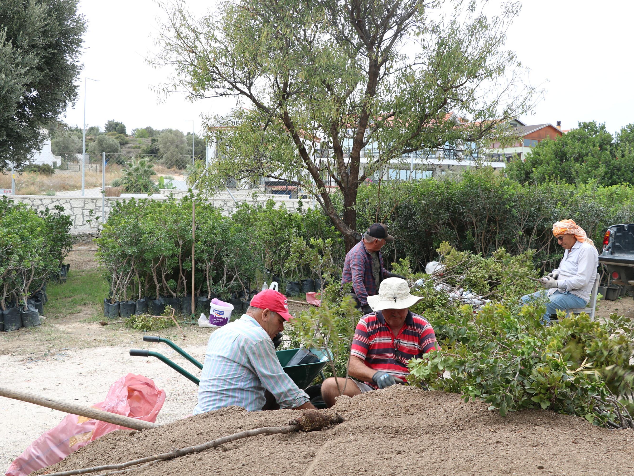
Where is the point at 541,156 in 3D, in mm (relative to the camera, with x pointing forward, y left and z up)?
(23758, -10366, 3746)

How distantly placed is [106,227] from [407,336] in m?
6.01

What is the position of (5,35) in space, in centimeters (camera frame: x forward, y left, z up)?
(1011, 618, 401)

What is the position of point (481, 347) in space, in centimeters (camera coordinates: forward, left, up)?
(232, -74, -49)

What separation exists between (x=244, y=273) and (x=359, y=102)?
3.55 meters

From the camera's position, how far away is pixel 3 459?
11.8 feet

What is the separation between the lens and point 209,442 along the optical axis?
2082 mm

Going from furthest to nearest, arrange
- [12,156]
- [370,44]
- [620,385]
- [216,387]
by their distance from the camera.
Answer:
[12,156]
[370,44]
[216,387]
[620,385]

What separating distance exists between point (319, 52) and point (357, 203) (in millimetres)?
3620

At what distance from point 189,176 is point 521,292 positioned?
224 inches

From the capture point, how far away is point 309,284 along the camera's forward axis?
33.7ft

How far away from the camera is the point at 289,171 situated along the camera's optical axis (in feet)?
27.5

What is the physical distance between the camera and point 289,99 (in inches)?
333

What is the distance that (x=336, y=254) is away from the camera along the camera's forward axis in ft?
34.0

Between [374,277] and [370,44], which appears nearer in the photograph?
[374,277]

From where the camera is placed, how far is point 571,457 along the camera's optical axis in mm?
1762

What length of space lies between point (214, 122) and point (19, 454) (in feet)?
22.3

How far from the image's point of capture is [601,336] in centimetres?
221

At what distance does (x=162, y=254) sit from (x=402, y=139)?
14.1 ft

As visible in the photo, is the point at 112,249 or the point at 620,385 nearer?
the point at 620,385

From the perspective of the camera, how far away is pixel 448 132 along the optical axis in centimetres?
875

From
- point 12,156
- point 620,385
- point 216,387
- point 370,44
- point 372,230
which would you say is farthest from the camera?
point 12,156

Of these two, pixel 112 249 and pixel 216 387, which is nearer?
pixel 216 387
